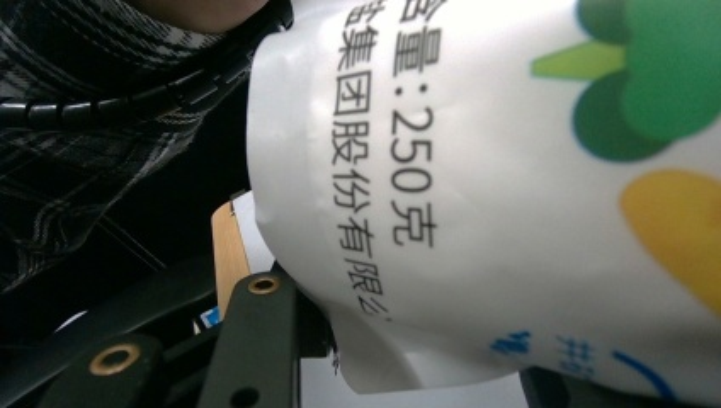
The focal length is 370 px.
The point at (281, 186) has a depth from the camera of 74 millimeters.
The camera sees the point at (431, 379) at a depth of 79 millimeters.
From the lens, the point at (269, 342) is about 66 millimeters away.
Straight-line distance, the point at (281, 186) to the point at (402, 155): 28 millimeters.
